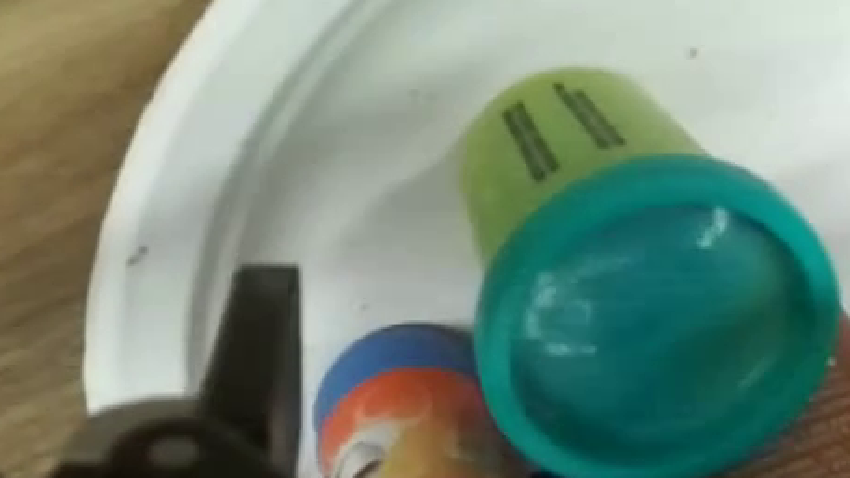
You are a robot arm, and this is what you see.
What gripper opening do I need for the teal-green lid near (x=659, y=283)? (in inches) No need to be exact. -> That'd be about 2 in.
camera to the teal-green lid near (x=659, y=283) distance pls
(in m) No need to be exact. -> I'd estimate 0.19 m.
